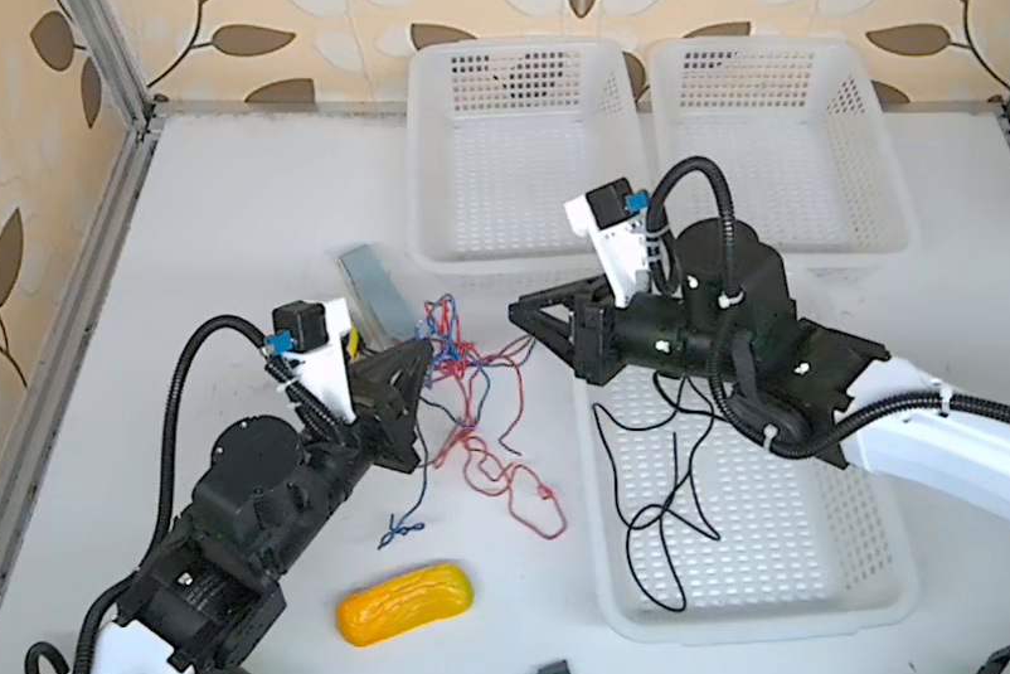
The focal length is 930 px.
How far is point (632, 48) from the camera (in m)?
1.179
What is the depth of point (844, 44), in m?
1.165
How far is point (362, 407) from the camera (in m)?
0.668
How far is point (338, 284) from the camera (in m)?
1.058
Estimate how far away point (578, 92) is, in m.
1.189
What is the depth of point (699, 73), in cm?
117.8
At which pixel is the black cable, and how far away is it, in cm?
(685, 605), 81.5 cm
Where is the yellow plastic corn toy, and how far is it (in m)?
(375, 611), 0.794 m
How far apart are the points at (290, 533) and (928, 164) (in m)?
0.914
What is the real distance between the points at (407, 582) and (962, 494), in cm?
48.0
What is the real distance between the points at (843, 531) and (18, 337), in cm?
85.2
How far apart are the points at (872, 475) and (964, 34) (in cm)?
79.2
